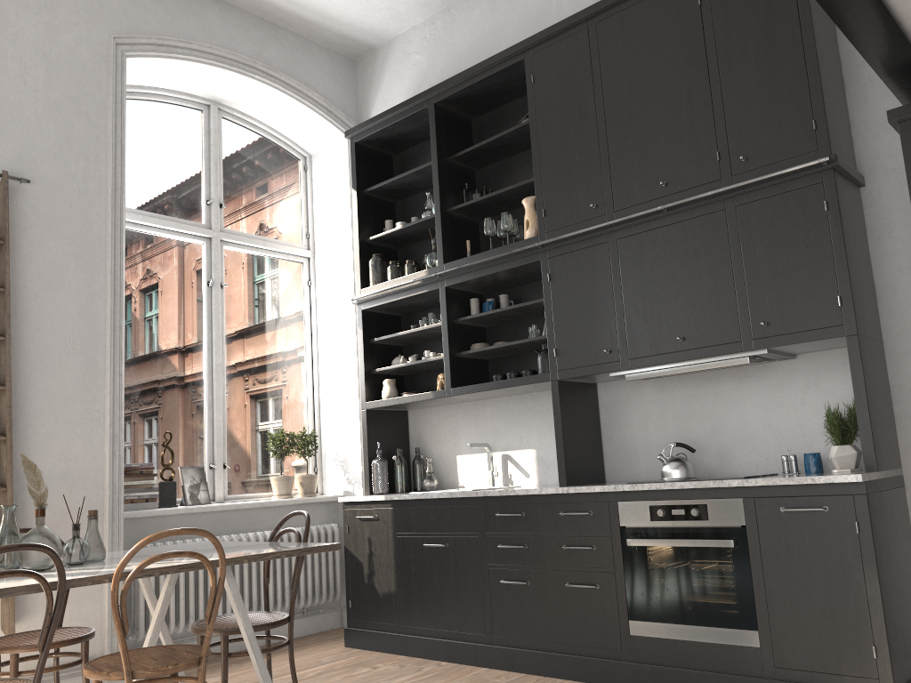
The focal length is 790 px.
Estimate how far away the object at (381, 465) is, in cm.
533.7
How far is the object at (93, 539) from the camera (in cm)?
333.5
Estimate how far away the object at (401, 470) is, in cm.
537.8
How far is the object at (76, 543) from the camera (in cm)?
321.7
